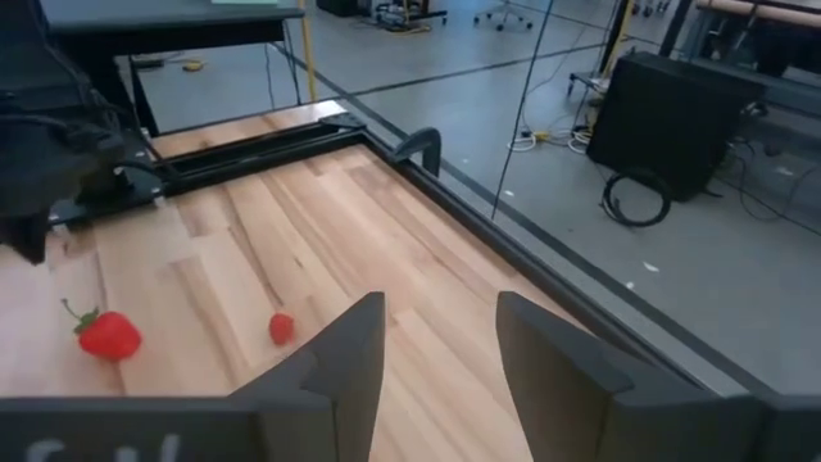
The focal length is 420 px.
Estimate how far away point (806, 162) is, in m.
2.367
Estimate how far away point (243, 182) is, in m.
0.582
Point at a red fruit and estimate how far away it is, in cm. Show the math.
Location: (109, 338)
Edge pixels: (93, 354), (103, 313)
Span in the image = sqrt((103 - 93)^2 + (354 - 313)^2) = 42 px
Physical span ≈ 3.5 cm
Depth = focal length * physical span / span in the image = 420 * 3.5 / 42 = 35.0 cm
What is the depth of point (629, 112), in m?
2.107
